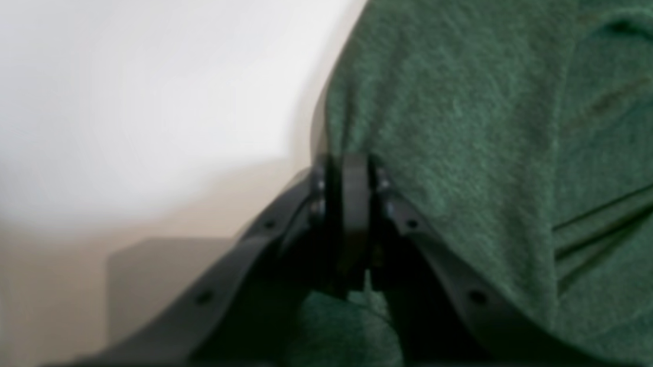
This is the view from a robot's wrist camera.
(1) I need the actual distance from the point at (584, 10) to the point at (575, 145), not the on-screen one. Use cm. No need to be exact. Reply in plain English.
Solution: Taking depth into account, the point at (584, 10) and the point at (575, 145) are 5 cm apart.
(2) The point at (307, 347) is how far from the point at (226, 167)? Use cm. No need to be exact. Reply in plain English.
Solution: Between the point at (226, 167) and the point at (307, 347), the distance is 7 cm.
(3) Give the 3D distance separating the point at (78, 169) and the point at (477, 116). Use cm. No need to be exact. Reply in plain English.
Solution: In the real scene, the point at (78, 169) and the point at (477, 116) are separated by 15 cm, point to point.
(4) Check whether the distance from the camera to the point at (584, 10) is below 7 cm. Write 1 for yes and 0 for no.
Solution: 0
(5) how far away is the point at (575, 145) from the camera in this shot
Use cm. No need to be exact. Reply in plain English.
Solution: The camera sees the point at (575, 145) at a depth of 13 cm.
